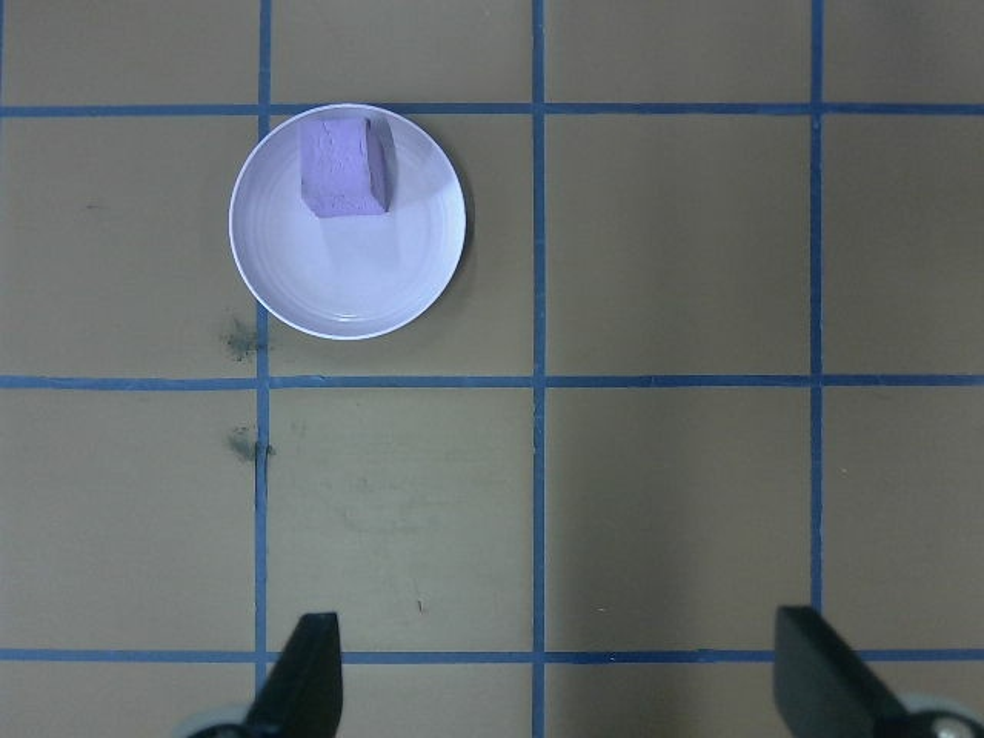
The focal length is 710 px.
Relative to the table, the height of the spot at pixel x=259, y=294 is 24 mm.
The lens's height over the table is 620 mm.
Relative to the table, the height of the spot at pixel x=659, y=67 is 0 mm.
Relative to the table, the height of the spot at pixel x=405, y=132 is 15 mm.
